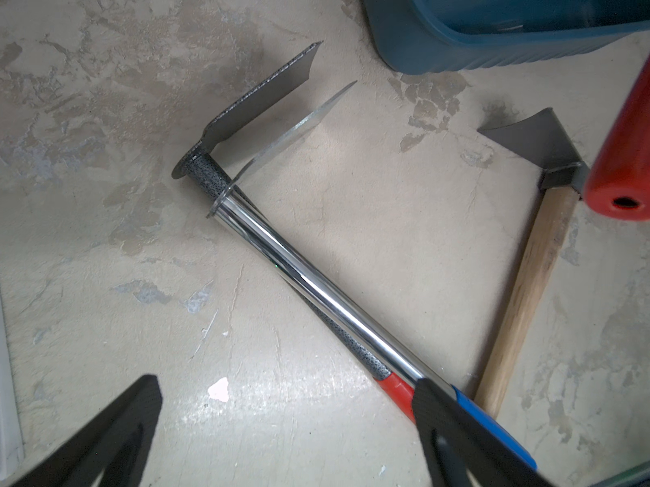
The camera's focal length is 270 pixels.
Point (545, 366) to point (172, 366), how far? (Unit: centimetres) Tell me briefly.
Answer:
It comes to 37.9 centimetres.
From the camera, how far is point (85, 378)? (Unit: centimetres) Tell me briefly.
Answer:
Somewhere near 17.4 centimetres.
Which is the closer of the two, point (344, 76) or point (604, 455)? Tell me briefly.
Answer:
Point (344, 76) is in front.
